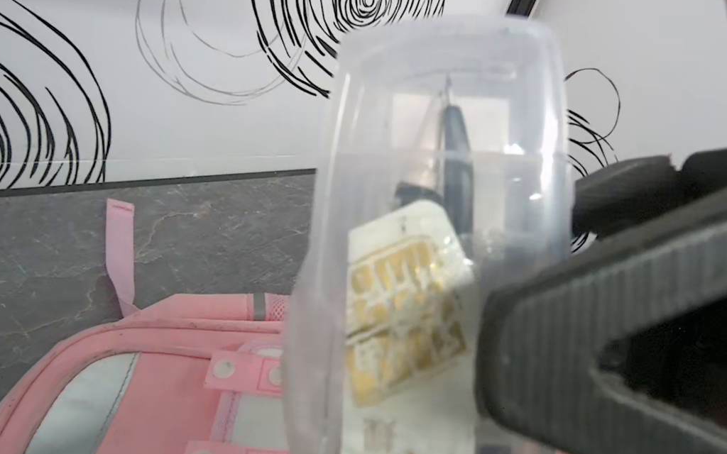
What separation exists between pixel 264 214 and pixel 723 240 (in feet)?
1.95

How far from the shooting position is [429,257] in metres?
0.07

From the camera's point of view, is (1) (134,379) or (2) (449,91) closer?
(2) (449,91)

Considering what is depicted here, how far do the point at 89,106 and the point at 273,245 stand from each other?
0.24 m

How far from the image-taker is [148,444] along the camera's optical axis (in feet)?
0.92

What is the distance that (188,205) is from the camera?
59.8 centimetres

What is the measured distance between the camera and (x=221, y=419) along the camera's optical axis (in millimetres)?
290

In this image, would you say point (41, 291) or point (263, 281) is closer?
point (41, 291)

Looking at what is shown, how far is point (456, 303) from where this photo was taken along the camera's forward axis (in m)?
0.07

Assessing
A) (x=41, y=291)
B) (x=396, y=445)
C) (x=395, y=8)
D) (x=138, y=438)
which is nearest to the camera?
(x=396, y=445)

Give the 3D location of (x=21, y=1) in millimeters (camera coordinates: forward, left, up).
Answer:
(492, 313, 198)

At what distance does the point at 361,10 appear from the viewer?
0.68m

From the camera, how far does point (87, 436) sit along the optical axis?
0.28m

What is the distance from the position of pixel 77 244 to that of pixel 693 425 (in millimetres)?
546

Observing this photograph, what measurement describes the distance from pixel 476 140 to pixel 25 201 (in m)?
0.57

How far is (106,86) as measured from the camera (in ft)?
1.87

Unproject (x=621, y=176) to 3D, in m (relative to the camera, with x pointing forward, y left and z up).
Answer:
(0.115, -0.067, 0.012)
